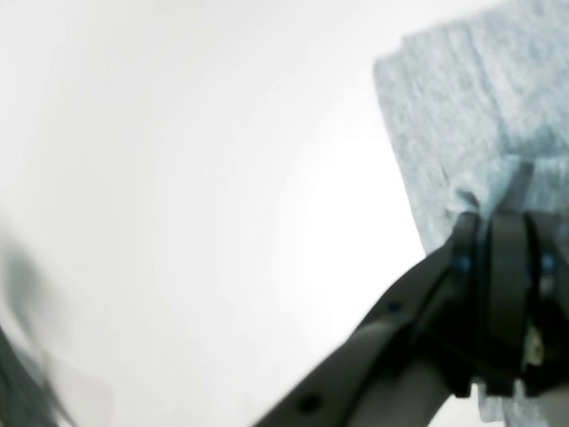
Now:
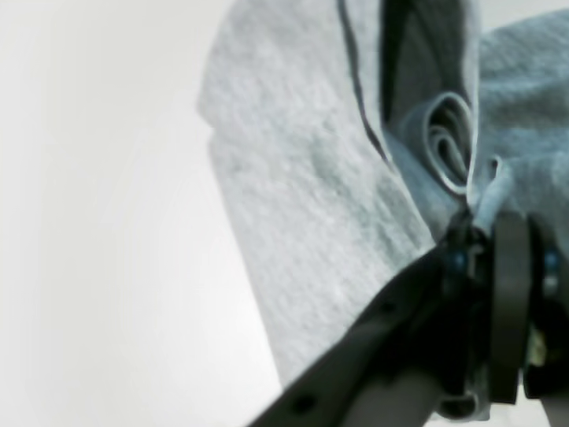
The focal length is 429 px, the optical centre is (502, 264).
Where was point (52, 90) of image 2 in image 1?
out of view
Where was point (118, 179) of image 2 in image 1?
[368, 23]
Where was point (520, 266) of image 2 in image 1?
moved
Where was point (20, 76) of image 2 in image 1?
out of view
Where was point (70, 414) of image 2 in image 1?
[306, 315]
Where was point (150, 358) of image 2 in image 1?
[395, 253]
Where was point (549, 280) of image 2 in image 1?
on the gripper
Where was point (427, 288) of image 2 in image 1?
on the gripper
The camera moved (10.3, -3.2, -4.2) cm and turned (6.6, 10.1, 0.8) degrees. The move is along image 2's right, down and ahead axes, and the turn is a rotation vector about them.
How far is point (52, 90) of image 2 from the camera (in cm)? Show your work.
In image 1: out of view, so can't triangulate
Depth ≈ 19.3 cm
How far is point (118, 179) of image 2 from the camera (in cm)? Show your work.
In image 1: (368, 23)
Lens distortion: too large to triangulate
Depth ≈ 20.3 cm
